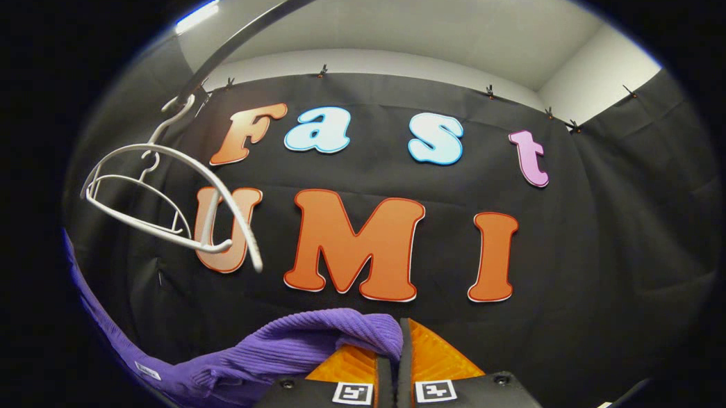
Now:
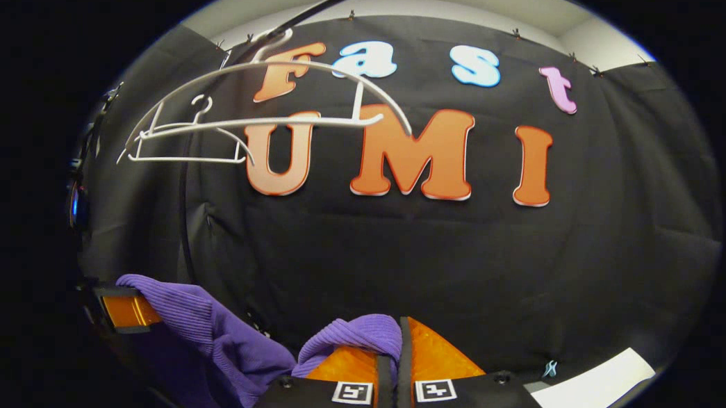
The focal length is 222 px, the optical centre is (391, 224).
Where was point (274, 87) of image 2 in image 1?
[230, 151]
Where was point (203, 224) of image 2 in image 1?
[152, 279]
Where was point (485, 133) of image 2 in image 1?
[437, 224]
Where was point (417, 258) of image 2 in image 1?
hidden
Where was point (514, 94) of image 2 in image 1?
[476, 171]
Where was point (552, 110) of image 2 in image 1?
[520, 185]
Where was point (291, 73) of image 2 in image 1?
[248, 137]
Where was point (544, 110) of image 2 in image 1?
[510, 188]
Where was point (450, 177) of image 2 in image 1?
[393, 277]
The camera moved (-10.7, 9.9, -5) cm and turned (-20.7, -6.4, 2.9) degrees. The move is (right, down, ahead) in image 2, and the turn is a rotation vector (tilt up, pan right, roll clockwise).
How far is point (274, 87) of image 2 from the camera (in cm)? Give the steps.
Same point in image 1: (230, 151)
Lens distortion: too large to triangulate
Depth ≈ 61.2 cm
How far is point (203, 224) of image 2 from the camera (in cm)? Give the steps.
Same point in image 1: (152, 279)
Lens distortion: too large to triangulate
Depth ≈ 69.9 cm
